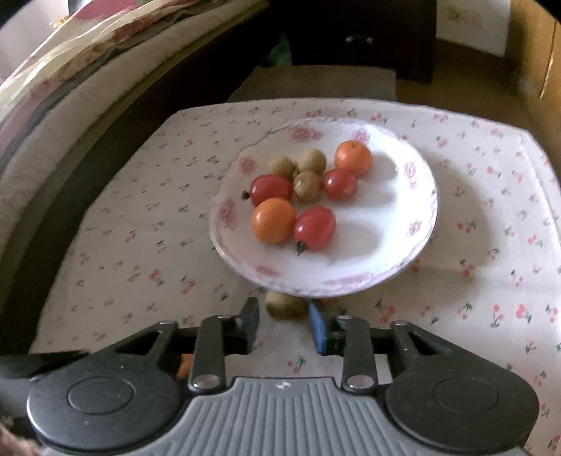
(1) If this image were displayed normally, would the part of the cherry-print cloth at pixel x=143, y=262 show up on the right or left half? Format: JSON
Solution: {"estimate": "left"}
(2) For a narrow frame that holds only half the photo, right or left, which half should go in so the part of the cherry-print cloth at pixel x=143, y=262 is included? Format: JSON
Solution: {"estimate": "left"}
